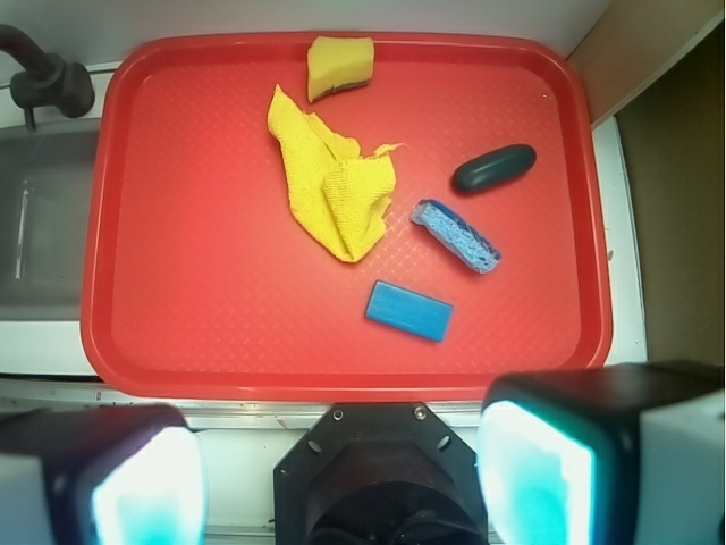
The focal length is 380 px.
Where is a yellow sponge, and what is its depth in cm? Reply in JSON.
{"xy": [338, 66], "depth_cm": 29.8}
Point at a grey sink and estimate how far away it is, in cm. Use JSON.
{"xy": [45, 227], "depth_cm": 30.2}
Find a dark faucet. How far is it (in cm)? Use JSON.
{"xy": [45, 81], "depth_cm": 27.3}
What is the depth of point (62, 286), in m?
0.30
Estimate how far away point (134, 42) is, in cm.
30.8
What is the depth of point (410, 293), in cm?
28.7
